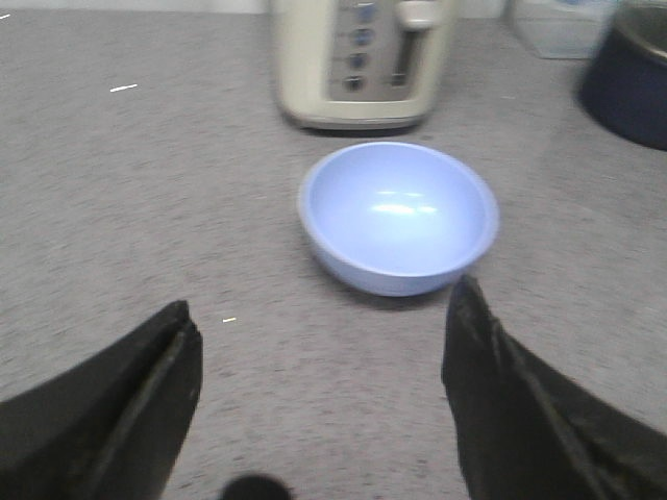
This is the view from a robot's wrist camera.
**Could a parallel gripper set to 20 centimetres close around the blue bowl? Format: JSON**
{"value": true}

